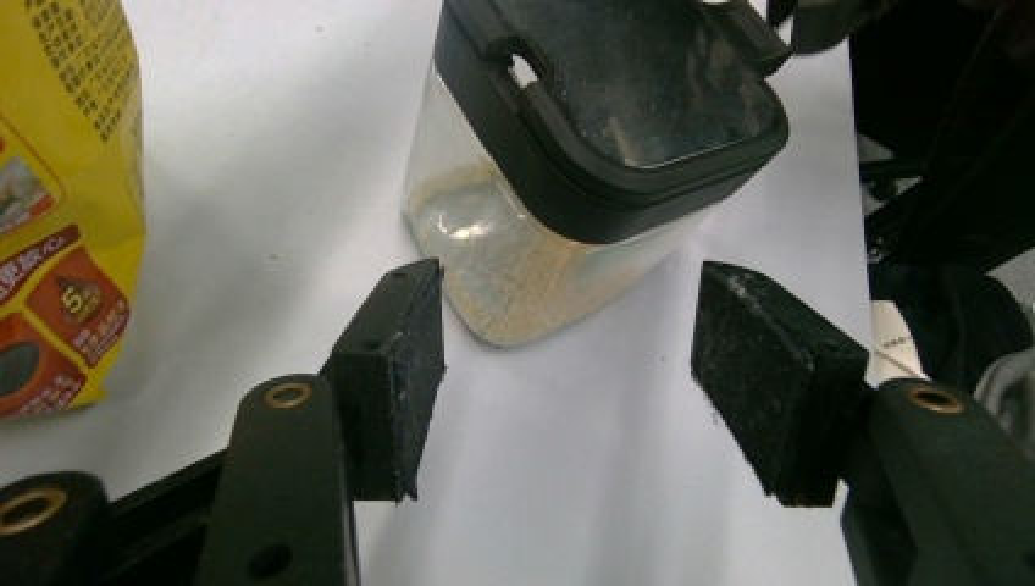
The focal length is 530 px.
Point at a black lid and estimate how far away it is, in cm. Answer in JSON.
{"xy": [645, 128], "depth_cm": 11.3}
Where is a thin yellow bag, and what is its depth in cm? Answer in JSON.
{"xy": [69, 74], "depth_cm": 9.4}
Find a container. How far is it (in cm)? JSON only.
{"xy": [577, 155], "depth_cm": 10.4}
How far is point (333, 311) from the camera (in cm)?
16.3
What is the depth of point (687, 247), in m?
0.23
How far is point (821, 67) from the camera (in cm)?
33.5
